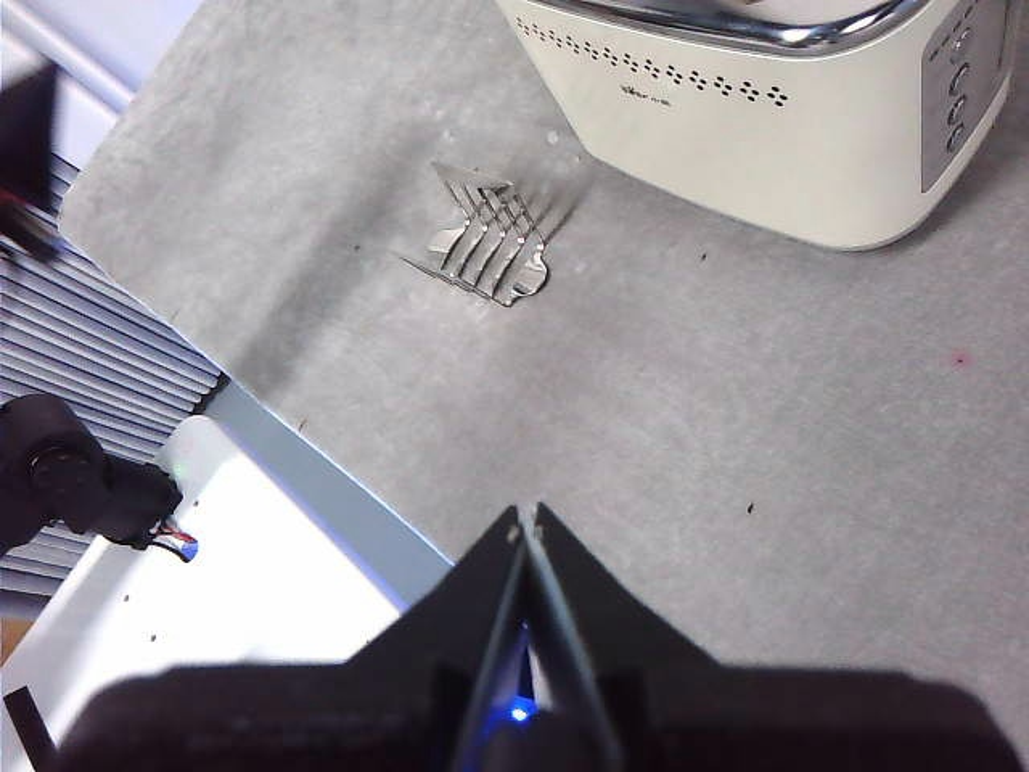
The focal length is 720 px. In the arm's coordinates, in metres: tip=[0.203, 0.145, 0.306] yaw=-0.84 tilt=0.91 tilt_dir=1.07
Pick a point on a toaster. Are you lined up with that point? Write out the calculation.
Toaster: pixel (820, 121)
Going straight down, the gripper lands at: (752, 688)
Error right in the picture ≈ 0.075 m
Error up in the picture ≈ 0.214 m
Picture right, in the arm's axes = (cos(yaw), sin(yaw)) = (cos(-0.84), sin(-0.84)) = (0.667, -0.745)
Picture up, in the arm's axes = (-sin(yaw), cos(yaw)) = (0.745, 0.667)
Move = error right × picture right + error up × picture up = 0.075 × (0.667, -0.745) + 0.214 × (0.745, 0.667) = (0.209, 0.087) m
Target = tip + move = (0.203, 0.145) + (0.209, 0.087) = (0.412, 0.232) m
Length of the move = √(0.209² + 0.087²) = 0.226 m
Lined up (within 0.02 m)? 0.226 ≥ 0.02, so no
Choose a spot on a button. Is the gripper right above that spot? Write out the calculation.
Button: pixel (962, 71)
Going straight down, the gripper lands at: (752, 688)
Error right in the picture ≈ 0.137 m
Error up in the picture ≈ 0.235 m
Picture right, in the arm's axes = (cos(yaw), sin(yaw)) = (cos(-0.84), sin(-0.84)) = (0.667, -0.745)
Picture up, in the arm's axes = (-sin(yaw), cos(yaw)) = (0.745, 0.667)
Move = error right × picture right + error up × picture up = 0.137 × (0.667, -0.745) + 0.235 × (0.745, 0.667) = (0.266, 0.055) m
Target = tip + move = (0.203, 0.145) + (0.266, 0.055) = (0.469, 0.200) m
Length of the move = √(0.266² + 0.055²) = 0.272 m
Lined up (within 0.02 m)? 0.272 ≥ 0.02, so no
